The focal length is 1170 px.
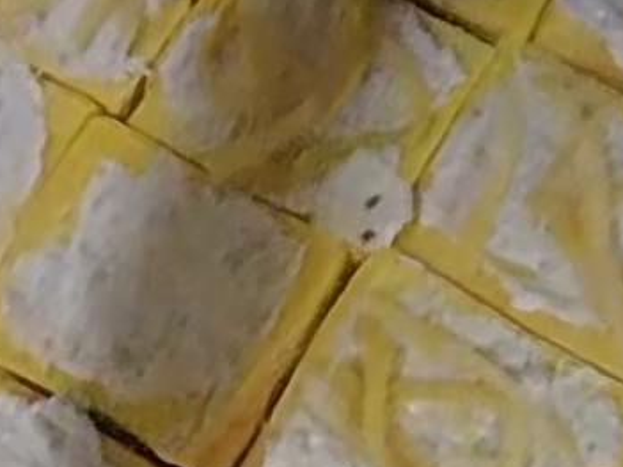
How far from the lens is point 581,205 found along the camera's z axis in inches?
15.12

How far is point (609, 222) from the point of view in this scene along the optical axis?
0.381 metres

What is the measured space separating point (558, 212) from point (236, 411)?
4.88 inches

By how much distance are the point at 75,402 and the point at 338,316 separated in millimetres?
88

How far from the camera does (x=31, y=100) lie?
1.378ft

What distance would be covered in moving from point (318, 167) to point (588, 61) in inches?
4.02

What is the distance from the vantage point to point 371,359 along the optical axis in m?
0.377

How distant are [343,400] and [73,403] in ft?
0.284

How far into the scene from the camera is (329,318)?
388mm

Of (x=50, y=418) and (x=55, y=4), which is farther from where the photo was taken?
(x=55, y=4)

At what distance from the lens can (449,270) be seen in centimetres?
38.9

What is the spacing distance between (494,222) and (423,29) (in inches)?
2.86

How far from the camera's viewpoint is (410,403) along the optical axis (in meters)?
0.373

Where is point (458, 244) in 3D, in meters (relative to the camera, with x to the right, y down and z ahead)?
(0.049, 0.004, 0.392)

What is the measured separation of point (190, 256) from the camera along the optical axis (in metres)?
0.398

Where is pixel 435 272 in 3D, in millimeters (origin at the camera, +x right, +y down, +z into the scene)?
(41, 13, 388)

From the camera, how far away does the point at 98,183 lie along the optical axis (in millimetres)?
407

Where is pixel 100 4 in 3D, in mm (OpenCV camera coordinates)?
(-74, -81, 426)

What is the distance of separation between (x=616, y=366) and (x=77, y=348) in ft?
0.577

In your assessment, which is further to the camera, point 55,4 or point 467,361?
point 55,4
